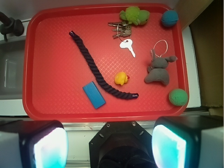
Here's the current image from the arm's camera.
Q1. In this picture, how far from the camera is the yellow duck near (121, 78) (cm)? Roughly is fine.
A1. Around 28 cm.

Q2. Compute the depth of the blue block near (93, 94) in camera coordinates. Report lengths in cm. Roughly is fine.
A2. Maybe 30 cm.

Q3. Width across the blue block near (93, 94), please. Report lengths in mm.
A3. Probably around 31 mm.

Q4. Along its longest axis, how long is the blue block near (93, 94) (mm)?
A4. 65 mm end to end.

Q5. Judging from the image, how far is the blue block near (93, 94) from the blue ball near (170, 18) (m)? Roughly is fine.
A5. ~0.27 m

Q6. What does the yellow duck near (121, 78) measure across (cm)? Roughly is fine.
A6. Roughly 3 cm.

